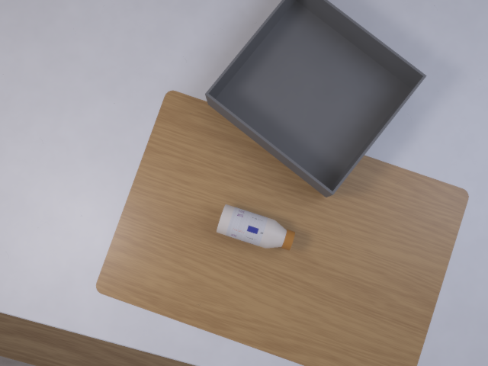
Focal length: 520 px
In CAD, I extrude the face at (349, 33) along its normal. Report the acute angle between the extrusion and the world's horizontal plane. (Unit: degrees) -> about 0°
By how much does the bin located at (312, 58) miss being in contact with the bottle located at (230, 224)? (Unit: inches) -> about 2.9 in
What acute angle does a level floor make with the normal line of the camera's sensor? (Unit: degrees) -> about 85°
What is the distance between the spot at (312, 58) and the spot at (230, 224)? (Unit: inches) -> about 11.8 in
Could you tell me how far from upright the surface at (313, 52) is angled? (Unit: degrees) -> about 90°
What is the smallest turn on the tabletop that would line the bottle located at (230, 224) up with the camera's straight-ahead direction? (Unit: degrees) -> about 70°
